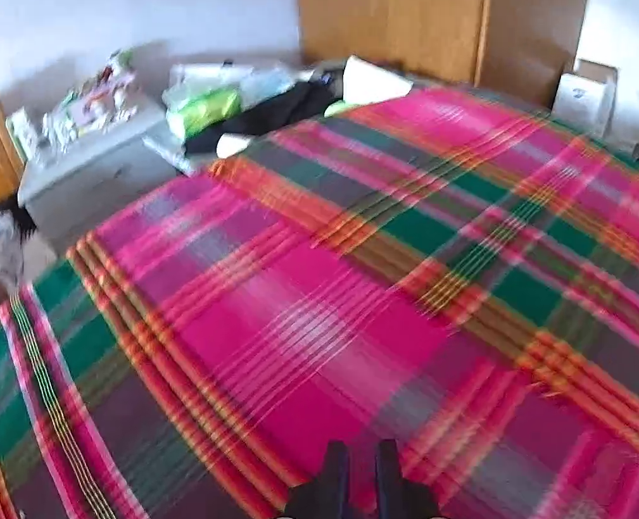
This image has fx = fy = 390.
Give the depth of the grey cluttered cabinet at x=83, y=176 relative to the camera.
79.8 centimeters.
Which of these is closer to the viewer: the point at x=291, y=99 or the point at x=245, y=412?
The point at x=245, y=412.
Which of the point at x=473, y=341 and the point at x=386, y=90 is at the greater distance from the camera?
The point at x=386, y=90.
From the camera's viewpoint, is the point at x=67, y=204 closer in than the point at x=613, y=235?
No.
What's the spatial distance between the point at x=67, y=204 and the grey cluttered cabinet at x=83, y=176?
7.8 centimeters.
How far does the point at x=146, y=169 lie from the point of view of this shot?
89.0 centimeters.
